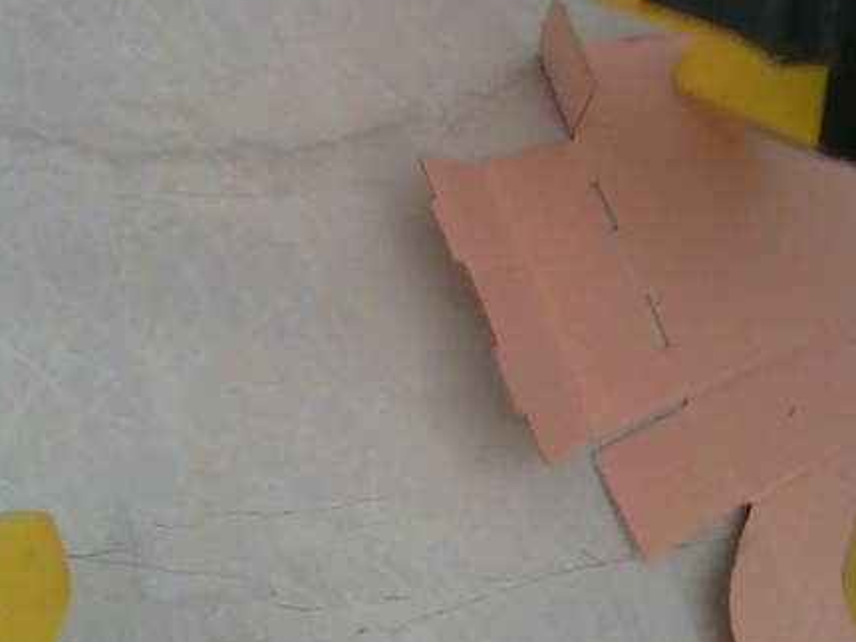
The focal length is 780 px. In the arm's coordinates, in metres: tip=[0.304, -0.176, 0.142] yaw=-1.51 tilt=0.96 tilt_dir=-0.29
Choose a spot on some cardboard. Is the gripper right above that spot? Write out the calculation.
Cardboard: pixel (650, 255)
Spot straight below the gripper: (237, 582)
Gap right in the picture ≈ 0.135 m
Gap up in the picture ≈ 0.110 m
Picture right, in the arm's axes = (cos(yaw), sin(yaw)) = (cos(-1.51), sin(-1.51)) = (0.061, -0.998)
Picture up, in the arm's axes = (-sin(yaw), cos(yaw)) = (0.998, 0.061)
Move = gap right × picture right + gap up × picture up = 0.135 × (0.061, -0.998) + 0.110 × (0.998, 0.061) = (0.118, -0.128) m
New position = tip + move = (0.304, -0.176) + (0.118, -0.128) = (0.422, -0.304) m
Length of the move = √(0.118² + (-0.128)²) = 0.174 m
Lined up (within 0.02 m)? 0.174 ≥ 0.02, so no
